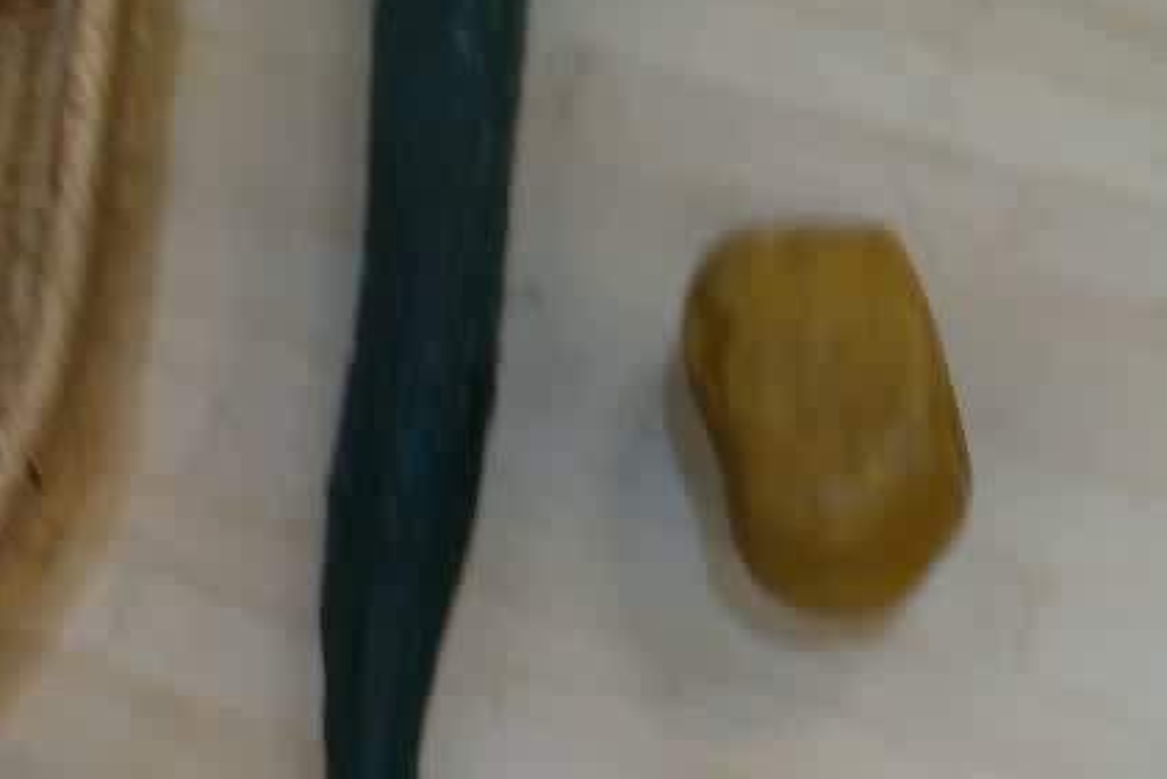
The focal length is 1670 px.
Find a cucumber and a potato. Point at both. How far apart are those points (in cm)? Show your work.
Cucumber: at (419, 370), depth ~ 38.3 cm
Potato: at (827, 411), depth ~ 35.5 cm
Difference across the image ~ 9.1 cm
Depth difference = 38.3 - 35.5 = 2.8 cm
Total distance = sqrt(difference across the image**2 + depth difference**2) = sqrt(9.1**2 + 2.8**2) = 9.5 cm
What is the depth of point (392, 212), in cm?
39.0
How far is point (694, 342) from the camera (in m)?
0.373
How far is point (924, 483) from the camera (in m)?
0.357
